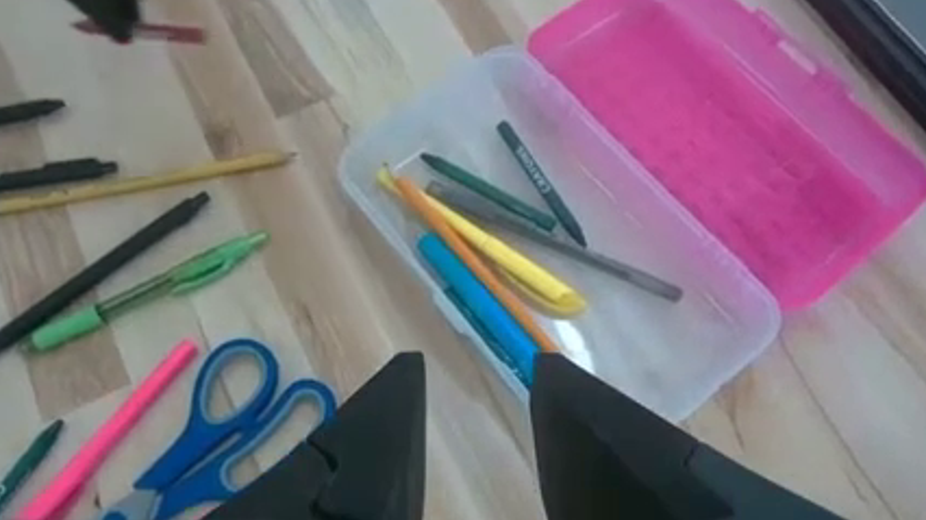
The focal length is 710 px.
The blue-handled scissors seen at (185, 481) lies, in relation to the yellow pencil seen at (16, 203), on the right side of it in the image.
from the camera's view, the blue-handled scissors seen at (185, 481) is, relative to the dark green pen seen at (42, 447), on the right.
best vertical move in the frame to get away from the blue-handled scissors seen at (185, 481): up
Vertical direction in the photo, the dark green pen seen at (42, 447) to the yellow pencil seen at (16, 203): up.
